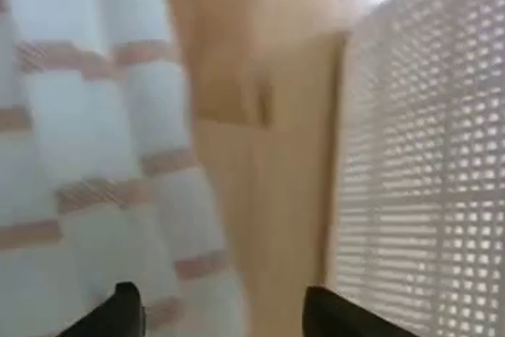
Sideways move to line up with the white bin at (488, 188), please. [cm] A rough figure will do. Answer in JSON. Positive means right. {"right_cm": 6}
